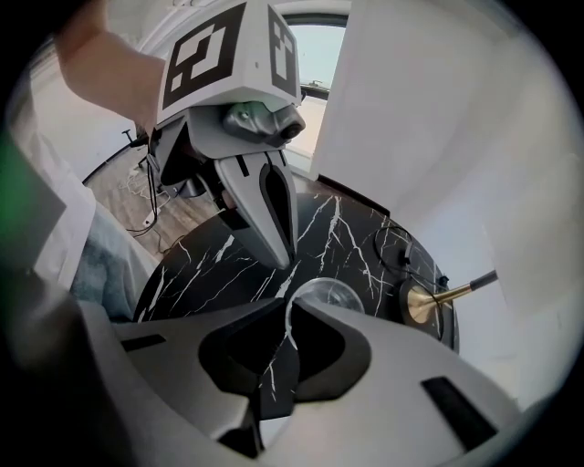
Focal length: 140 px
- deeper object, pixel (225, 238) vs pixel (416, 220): pixel (416, 220)
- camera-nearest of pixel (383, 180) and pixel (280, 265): pixel (280, 265)
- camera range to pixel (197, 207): 116.8cm
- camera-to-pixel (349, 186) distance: 150.7cm
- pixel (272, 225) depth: 10.4cm
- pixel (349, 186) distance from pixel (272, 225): 164.5cm
